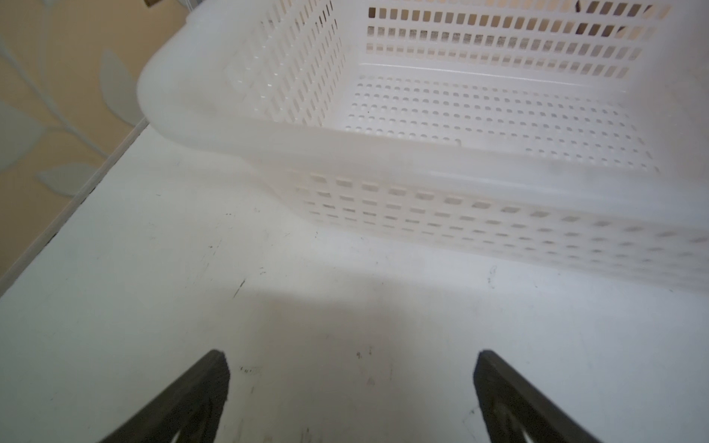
**Question:** Quick one: pixel (404, 302) or pixel (523, 227), which is farther out from the camera?
**Answer:** Pixel (404, 302).

**Question:** If you stretched a string from pixel (199, 305) straight to pixel (369, 223), how long would it be (cm)?
**Answer:** Roughly 10.9 cm.

**Question:** Pixel (199, 305) and pixel (273, 223): which of them is farther from the lens?
**Answer:** Pixel (273, 223).

**Question:** Would you say pixel (369, 223) lies more than 10 cm from where the camera is? Yes or no?
**Answer:** Yes.

